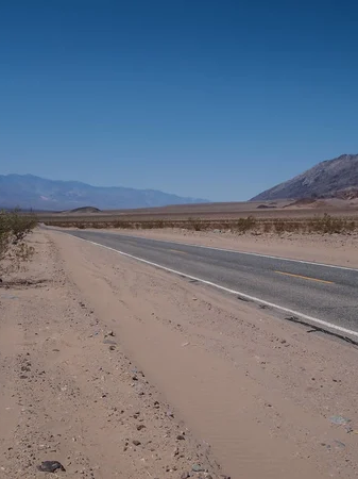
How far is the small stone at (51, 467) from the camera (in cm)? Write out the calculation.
Edges: (37, 466), (64, 466)
True size ~ 18.2 cm
Apparent size = 64 - 37 = 27 px
Focal length ~ 480 px
Depth = focal length * true size / apparent size = 480 * 18.2 / 27 = 323.6 cm
